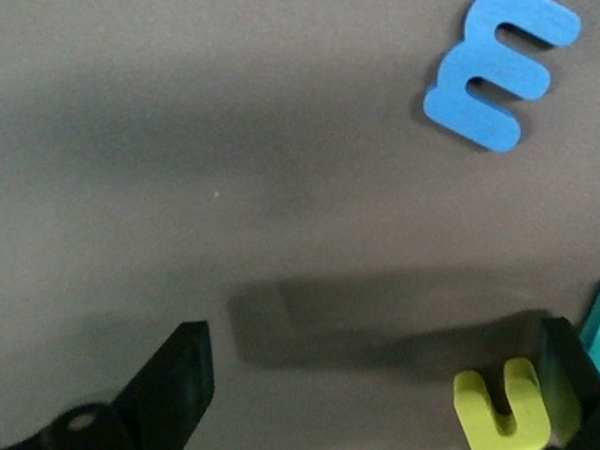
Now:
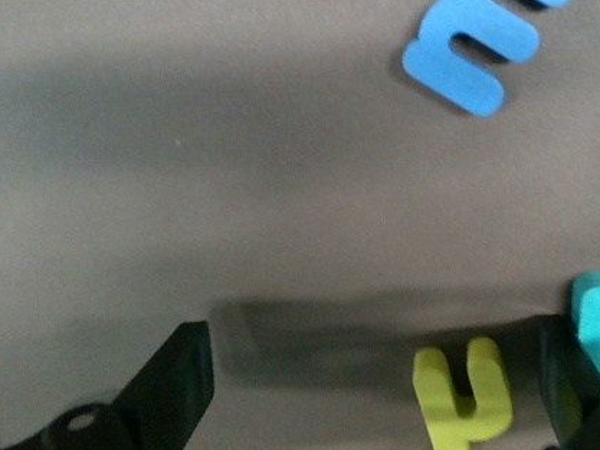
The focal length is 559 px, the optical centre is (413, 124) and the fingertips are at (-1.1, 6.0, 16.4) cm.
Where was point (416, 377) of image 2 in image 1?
[456, 398]
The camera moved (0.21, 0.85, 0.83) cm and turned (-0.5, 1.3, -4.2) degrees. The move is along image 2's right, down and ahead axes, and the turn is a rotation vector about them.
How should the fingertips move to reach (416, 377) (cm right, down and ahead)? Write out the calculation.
In image 1: (456, 398)
Lens distortion: small
Corrected for the turn = (456, 398) rotated by (0.5, -1.3, 4.2) degrees = (423, 394)
Parallax in y = 394 - 377 = 17 px
Pixels from centre = 394 - 124 = 270 px
Depth = (focal length × move down - pixels from centre × move ahead) / parallax = (559 × 0.85 - 270 × 0.83) / 17 = (475.15 - 224.1) / 17 = 251.05 / 17 = 14.8 cm
Right of the camera = (x - centre x) × depth / focal length = (416 - 413) × 14.8 / 559 = 0.1 cm
Down from the camera = (y - centre y) × depth / focal length = (377 - 124) × 14.8 / 559 = 6.7 cm
Offset = (right, down, depth) - fingertips = (0.1, 6.7, 14.8) - (-1.1, 6.0, 16.4) = (1.2, 0.7, -1.6) cm
Between the fingers? yes
